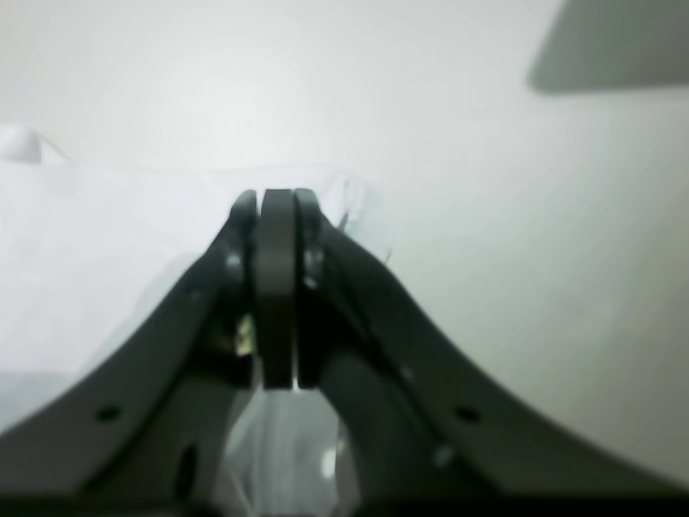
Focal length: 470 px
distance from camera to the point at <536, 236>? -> 0.191 meters.
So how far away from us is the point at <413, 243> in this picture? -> 0.186 meters.
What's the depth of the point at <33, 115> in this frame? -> 0.169 meters.
